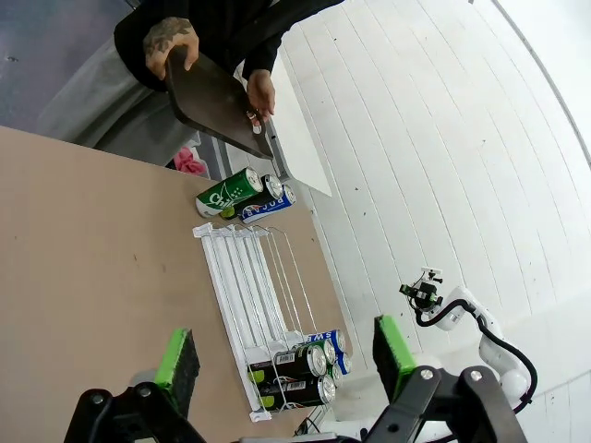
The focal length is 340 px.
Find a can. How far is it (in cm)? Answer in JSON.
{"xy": [245, 184], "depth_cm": 58.1}
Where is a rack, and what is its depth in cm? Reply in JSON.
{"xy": [251, 260], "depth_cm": 73.2}
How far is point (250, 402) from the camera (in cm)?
55.5
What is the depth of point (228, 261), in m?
0.653
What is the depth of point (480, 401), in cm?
7.6
